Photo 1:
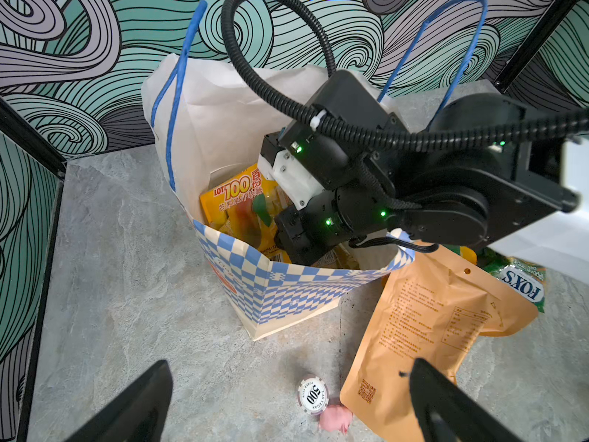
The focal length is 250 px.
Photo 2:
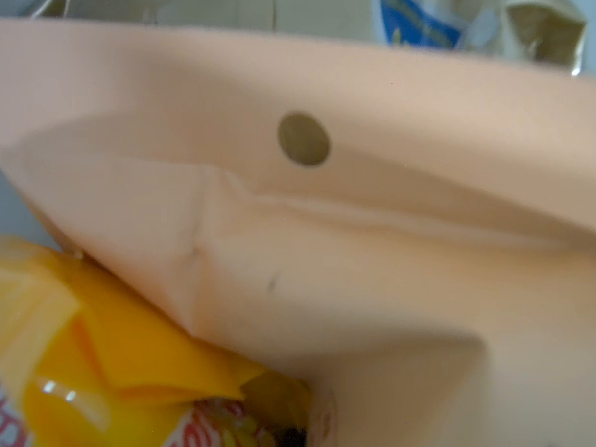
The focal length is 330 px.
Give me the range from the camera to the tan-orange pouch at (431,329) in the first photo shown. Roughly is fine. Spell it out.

thirteen inches

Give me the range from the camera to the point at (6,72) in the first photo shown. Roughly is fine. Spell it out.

seventeen inches

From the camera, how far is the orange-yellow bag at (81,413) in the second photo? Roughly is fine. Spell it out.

two inches

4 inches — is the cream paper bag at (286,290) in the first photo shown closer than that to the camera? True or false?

false

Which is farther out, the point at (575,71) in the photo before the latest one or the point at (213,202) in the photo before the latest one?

the point at (575,71) in the photo before the latest one

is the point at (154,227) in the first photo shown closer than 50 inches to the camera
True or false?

true

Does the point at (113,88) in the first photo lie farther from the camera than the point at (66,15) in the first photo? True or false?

true

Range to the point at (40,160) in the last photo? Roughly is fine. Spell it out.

three inches

